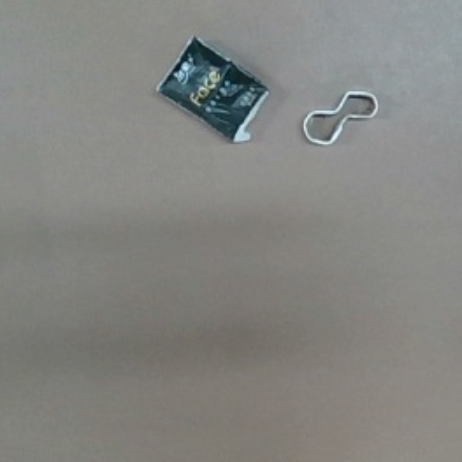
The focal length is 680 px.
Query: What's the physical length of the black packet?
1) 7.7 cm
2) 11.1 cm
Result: 1
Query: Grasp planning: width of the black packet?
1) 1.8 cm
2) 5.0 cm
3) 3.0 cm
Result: 2
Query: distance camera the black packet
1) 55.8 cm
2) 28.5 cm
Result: 1
